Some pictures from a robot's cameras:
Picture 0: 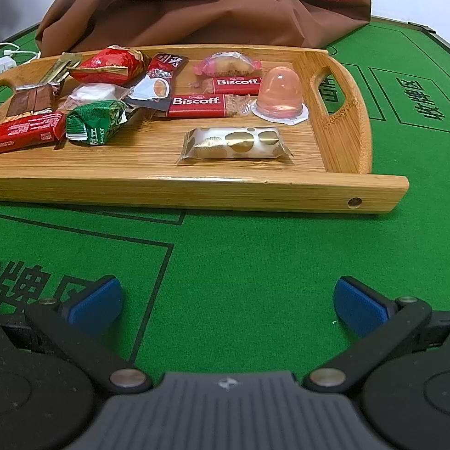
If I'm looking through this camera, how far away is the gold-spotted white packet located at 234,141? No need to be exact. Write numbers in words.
two hundred twelve millimetres
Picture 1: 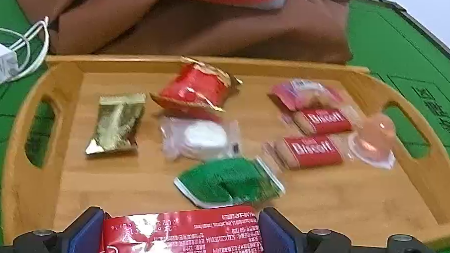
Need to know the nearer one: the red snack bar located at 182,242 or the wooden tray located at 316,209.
the red snack bar
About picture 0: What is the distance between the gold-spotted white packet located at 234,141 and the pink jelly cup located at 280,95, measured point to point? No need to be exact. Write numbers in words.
seventy-three millimetres
